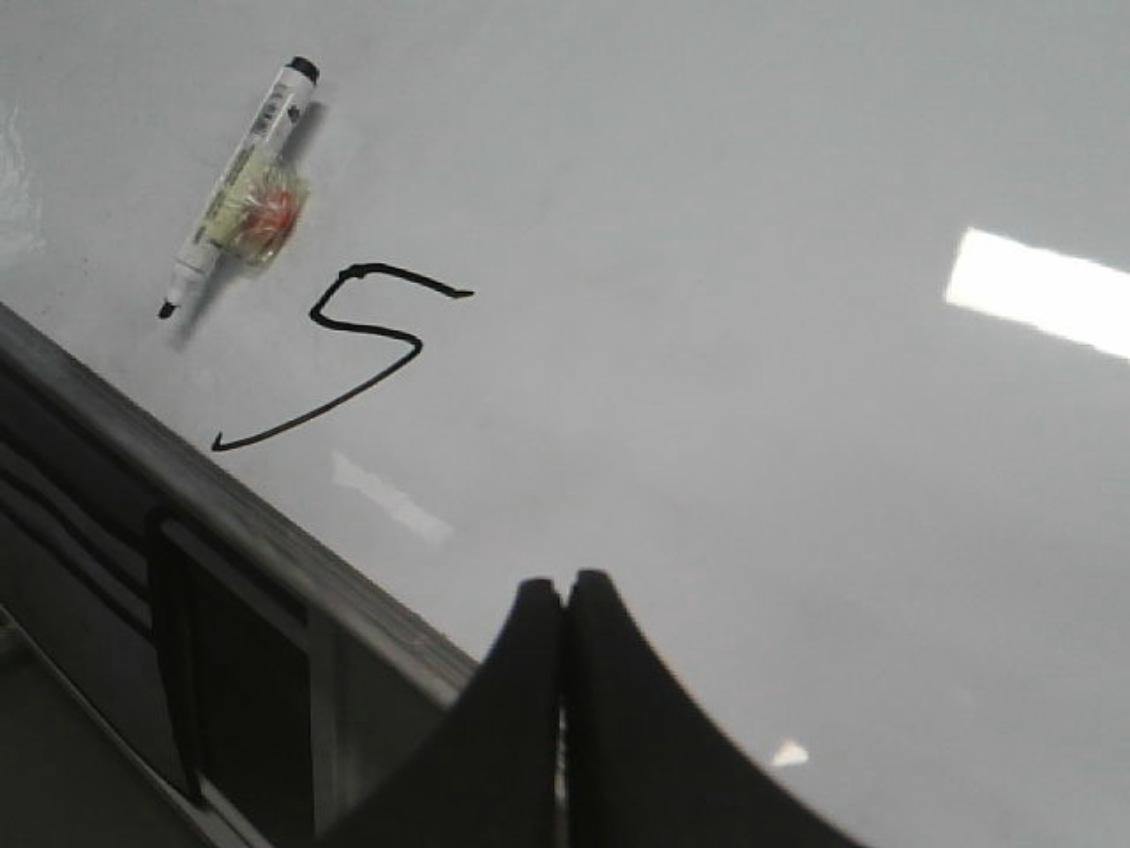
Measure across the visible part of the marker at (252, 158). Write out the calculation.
Physical span ≈ 13.2 cm
Edge pixels: (162, 316), (308, 62)
Span in the image = sqrt((308 - 162)^2 + (316 - 62)^2) = 293 px
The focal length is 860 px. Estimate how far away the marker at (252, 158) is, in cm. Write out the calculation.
Depth = focal length * physical span / span in the image = 860 * 13.2 / 293 = 38.7 cm
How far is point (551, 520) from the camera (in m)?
0.304
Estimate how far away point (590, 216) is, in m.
0.334
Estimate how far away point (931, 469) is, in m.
0.263
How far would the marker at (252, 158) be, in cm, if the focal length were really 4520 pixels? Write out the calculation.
Depth = focal length * physical span / span in the image = 4520 * 13.2 / 293 = 203.6 cm
